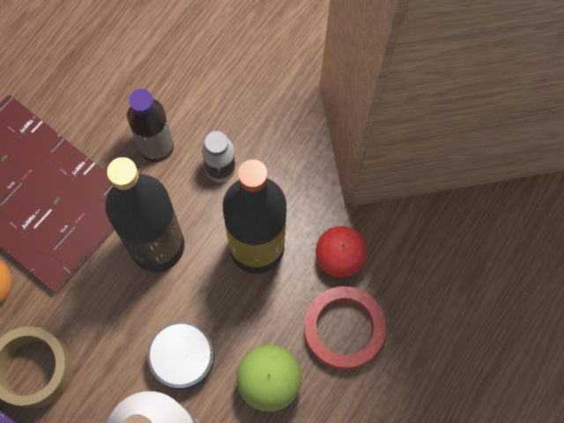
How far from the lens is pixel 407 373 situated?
116.5 centimetres

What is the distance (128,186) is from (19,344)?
0.354 metres

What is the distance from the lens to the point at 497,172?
3.949ft

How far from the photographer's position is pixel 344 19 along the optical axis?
98.2cm

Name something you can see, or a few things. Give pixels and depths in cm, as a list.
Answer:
- bottle (218, 157): 116.3 cm

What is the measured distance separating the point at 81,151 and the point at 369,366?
19.77 inches

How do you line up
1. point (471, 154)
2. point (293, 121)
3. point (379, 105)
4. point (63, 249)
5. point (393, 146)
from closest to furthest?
point (379, 105)
point (393, 146)
point (471, 154)
point (63, 249)
point (293, 121)

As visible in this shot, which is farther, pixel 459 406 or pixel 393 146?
pixel 459 406

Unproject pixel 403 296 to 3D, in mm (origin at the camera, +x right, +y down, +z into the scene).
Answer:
(164, 115, 1195)

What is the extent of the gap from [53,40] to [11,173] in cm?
21.8

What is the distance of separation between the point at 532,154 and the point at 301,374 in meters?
0.419

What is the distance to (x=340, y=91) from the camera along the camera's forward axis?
3.591ft

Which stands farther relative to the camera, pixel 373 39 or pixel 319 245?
pixel 319 245

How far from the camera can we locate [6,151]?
123.4 cm

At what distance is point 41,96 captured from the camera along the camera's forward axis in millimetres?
1276

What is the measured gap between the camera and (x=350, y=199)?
3.982 feet

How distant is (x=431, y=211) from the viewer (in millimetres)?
1232

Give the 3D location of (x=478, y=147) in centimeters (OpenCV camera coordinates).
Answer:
(24.4, -7.9, 109.0)
